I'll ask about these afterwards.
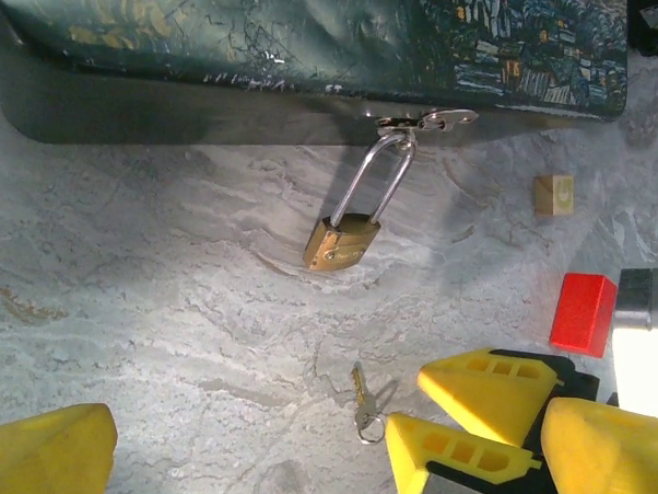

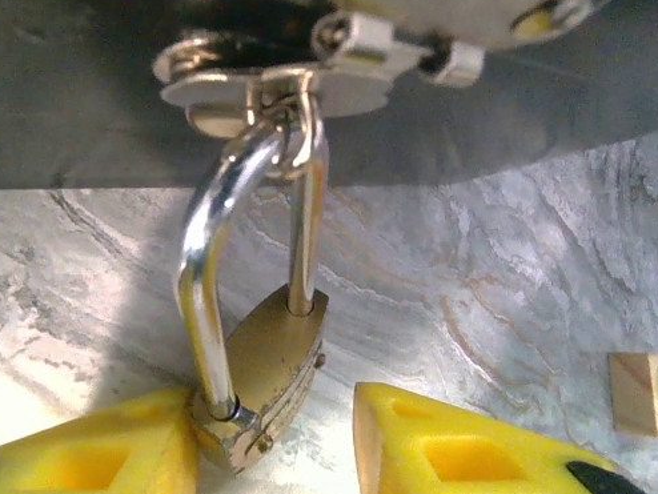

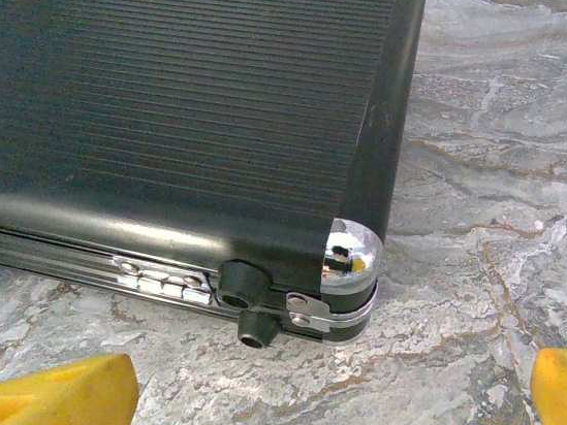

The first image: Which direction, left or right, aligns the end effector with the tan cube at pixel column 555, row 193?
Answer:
Right
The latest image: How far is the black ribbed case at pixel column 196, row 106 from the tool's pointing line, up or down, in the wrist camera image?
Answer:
4.8 cm up
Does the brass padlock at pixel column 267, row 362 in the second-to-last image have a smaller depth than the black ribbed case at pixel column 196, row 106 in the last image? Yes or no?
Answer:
Yes
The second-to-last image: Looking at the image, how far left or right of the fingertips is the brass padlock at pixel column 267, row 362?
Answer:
0.1 cm left
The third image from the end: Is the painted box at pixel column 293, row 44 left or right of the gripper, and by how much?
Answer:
0.8 cm left
